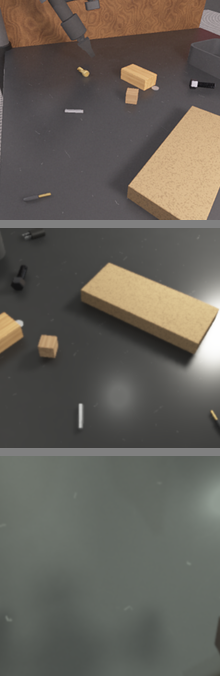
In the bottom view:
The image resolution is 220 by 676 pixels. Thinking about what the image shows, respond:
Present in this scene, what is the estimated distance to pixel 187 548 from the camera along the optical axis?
173 mm

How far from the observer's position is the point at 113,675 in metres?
0.16

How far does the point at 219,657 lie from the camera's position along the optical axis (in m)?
0.17

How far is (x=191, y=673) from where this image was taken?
0.17 metres

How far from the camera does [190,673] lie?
0.547 feet

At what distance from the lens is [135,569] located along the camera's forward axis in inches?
6.56

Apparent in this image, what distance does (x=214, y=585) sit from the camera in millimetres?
173

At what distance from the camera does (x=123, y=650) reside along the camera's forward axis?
0.16m
